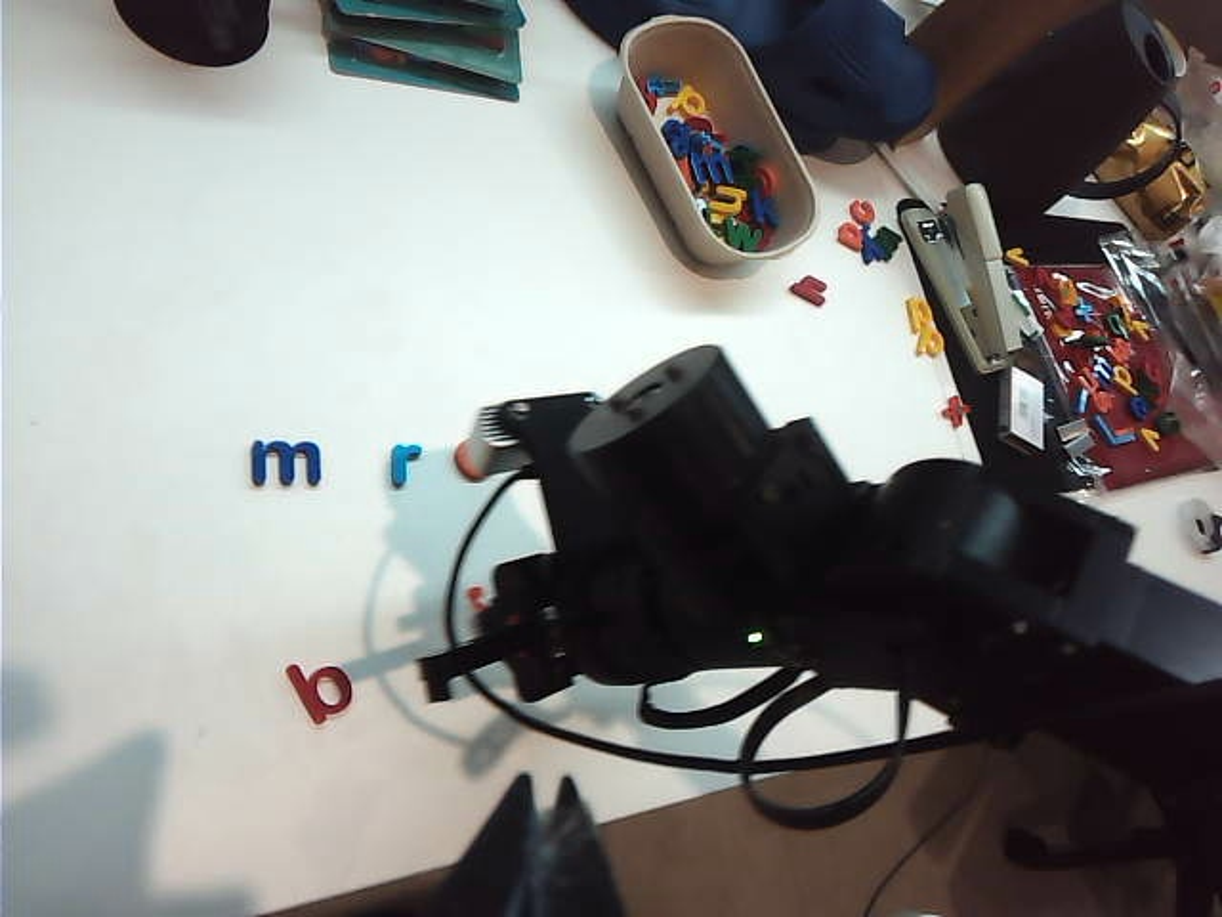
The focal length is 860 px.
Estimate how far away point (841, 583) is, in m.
0.253
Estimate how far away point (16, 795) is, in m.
0.363
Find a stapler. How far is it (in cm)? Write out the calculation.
Pixel: (957, 243)
Edges: (944, 212), (998, 371)
Size in pixels = √((998 − 944)² + (371 − 212)²) = 168 px
Real size ≈ 14.9 cm
Depth = focal length × real size / size in pixels = 860 × 14.9 / 168 = 76.3 cm
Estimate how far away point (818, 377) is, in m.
0.665
